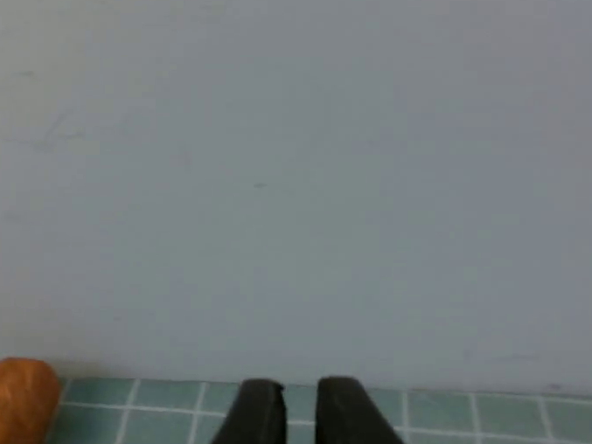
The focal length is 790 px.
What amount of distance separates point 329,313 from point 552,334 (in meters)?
0.14

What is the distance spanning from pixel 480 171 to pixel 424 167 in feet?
0.10

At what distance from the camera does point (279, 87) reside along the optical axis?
41.8 cm

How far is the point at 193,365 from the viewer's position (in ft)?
1.81

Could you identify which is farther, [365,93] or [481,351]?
[481,351]

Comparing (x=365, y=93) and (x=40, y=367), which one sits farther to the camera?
(x=40, y=367)

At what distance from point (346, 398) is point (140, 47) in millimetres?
334

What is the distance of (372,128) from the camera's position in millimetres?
432

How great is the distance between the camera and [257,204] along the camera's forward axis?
463 mm

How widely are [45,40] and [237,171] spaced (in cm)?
12.3

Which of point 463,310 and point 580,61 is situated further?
point 463,310

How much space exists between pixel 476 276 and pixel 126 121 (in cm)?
22.8

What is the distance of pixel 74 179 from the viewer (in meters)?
0.46

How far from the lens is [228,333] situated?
53.0 cm

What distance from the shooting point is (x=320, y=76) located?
1.358 feet

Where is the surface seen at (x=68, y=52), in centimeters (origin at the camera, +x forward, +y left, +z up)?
(41.1, 11.8, 8.8)

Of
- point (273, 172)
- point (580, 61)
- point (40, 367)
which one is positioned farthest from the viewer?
point (40, 367)

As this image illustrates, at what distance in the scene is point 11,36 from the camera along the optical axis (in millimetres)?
406

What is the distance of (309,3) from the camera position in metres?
0.39

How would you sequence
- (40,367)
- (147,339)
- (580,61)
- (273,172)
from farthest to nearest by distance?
(147,339)
(40,367)
(273,172)
(580,61)

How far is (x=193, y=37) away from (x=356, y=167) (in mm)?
115

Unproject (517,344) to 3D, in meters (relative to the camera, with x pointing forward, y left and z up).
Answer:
(0.524, -0.145, -0.081)

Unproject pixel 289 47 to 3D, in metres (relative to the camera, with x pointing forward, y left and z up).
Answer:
(0.405, 0.004, 0.089)
